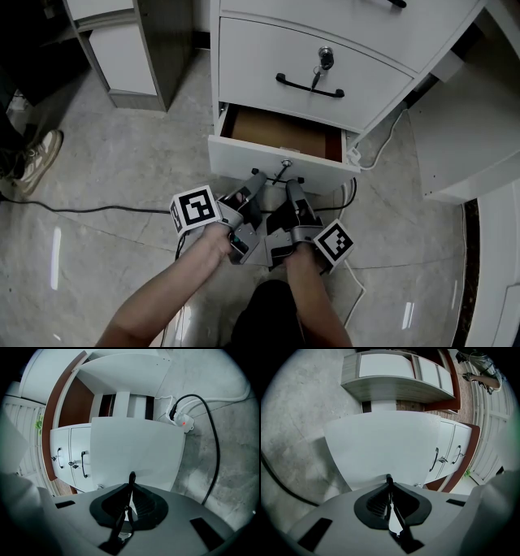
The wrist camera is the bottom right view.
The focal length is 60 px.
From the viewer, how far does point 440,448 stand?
20.2cm

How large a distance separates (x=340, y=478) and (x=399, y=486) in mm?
228

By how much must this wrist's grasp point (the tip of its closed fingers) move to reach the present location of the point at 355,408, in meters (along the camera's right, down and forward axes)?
(-0.256, -0.371, 0.230)

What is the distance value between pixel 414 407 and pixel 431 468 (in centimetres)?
69.6

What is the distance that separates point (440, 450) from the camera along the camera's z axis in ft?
0.678

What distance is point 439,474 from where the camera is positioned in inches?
10.98

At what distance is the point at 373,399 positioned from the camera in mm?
437

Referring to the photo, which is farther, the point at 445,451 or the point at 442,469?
the point at 442,469

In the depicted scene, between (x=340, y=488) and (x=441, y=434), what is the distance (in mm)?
417

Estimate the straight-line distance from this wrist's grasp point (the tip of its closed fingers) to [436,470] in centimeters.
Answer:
27.3

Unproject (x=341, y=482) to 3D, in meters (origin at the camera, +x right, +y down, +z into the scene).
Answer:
(-0.186, 0.115, 0.182)

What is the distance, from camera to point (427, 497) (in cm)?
5.2

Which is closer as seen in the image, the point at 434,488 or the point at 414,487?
the point at 414,487

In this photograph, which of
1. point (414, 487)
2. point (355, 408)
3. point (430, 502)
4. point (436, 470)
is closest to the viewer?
point (430, 502)

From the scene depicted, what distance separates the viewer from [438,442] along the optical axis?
0.619 feet

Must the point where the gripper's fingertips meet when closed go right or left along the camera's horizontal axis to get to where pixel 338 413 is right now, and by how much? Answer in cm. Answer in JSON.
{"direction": "left", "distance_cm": 22.3}

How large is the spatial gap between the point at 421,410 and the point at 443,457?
67.1 centimetres

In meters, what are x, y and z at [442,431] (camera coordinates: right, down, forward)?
(0.183, -0.075, 0.171)

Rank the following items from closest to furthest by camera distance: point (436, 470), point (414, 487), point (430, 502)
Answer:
point (430, 502), point (414, 487), point (436, 470)

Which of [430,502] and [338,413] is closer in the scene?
[430,502]

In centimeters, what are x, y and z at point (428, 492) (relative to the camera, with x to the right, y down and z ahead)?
(4.7, 5.0, 6.1)

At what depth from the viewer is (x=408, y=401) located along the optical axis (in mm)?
544

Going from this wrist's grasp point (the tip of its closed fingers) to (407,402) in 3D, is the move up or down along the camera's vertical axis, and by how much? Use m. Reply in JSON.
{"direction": "up", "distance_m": 0.610}

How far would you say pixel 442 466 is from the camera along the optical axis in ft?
0.834

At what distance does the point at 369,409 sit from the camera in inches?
19.56

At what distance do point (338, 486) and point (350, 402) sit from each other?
43.3 centimetres

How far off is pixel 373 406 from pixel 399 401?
287 mm
